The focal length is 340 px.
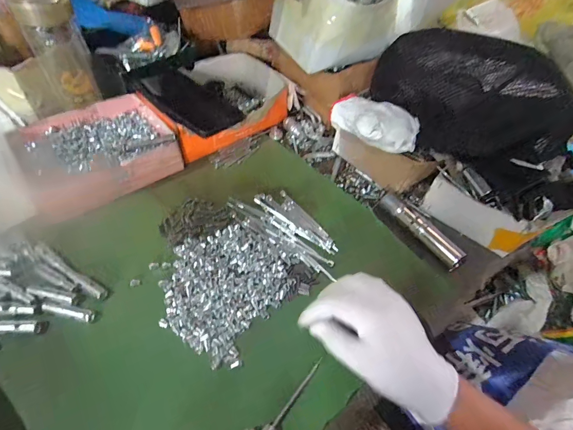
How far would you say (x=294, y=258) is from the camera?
395mm

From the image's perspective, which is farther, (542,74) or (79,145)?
(79,145)

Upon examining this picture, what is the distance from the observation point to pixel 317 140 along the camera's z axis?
52.6cm

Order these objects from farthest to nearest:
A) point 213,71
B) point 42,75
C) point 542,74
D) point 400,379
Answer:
point 213,71 → point 42,75 → point 542,74 → point 400,379

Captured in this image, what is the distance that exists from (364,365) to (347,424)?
68mm

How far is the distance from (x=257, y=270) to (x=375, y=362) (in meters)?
0.158

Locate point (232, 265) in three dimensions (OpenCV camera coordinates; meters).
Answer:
(-0.061, 0.056, 0.384)

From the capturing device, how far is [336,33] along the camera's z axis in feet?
1.405

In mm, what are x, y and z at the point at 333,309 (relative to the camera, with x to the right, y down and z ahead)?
(42, 83, 301)

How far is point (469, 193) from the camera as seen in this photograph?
1.368 ft

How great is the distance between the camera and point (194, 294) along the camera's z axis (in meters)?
0.359

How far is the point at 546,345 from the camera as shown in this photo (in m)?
0.517

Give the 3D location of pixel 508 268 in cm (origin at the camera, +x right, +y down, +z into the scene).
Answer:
(54.4, 13.1, 82.7)

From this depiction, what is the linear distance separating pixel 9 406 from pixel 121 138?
1.078ft

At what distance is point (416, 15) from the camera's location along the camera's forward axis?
1.445 meters

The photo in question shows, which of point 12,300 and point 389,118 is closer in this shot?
point 12,300

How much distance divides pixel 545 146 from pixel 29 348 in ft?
1.926

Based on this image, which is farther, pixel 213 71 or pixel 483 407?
pixel 213 71

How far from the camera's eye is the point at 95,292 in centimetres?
35.2

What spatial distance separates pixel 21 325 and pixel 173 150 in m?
0.249

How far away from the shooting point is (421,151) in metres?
0.452

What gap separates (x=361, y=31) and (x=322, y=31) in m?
0.049

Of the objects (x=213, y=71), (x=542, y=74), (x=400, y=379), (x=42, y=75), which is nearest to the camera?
(x=400, y=379)
